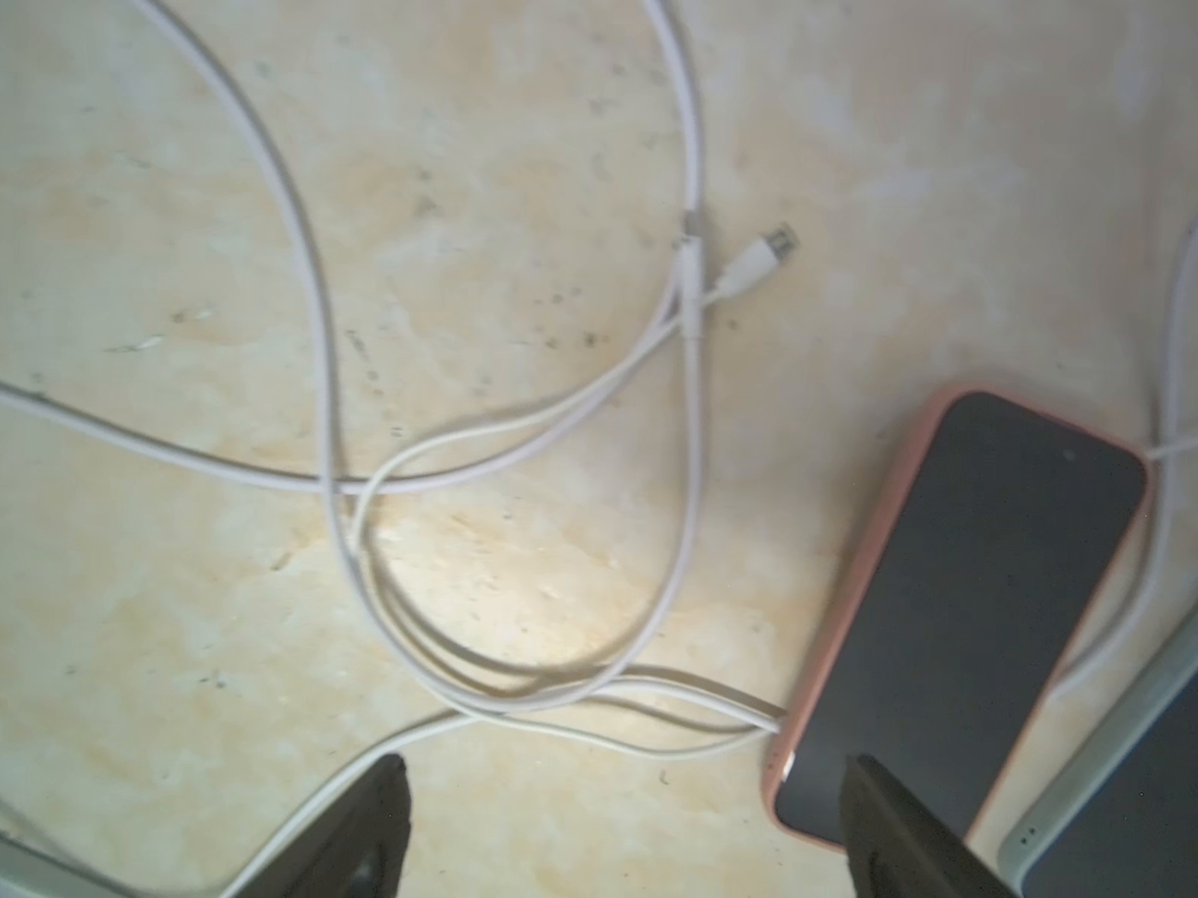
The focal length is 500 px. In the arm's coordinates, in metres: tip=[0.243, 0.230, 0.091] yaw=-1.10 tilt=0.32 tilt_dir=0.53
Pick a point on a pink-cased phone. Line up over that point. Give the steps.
Pink-cased phone: pixel (968, 607)
Going straight down, the gripper lands at: (637, 588)
Error right in the picture ≈ 0.106 m
Error up in the picture ≈ 0.000 m
Picture right, in the arm's axes = (cos(yaw), sin(yaw)) = (cos(-1.10), sin(-1.10)) = (0.454, -0.891)
Picture up, in the arm's axes = (-sin(yaw), cos(yaw)) = (0.891, 0.454)
Move = error right × picture right + error up × picture up = 0.106 × (0.454, -0.891) + 0.000 × (0.891, 0.454) = (0.048, -0.094) m
New position = tip + move = (0.243, 0.230) + (0.048, -0.094) = (0.291, 0.136) m
Distance to move = √(0.048² + (-0.094)²) = 0.106 m
Lined up already (within 0.02 m)? 0.106 ≥ 0.02, so no
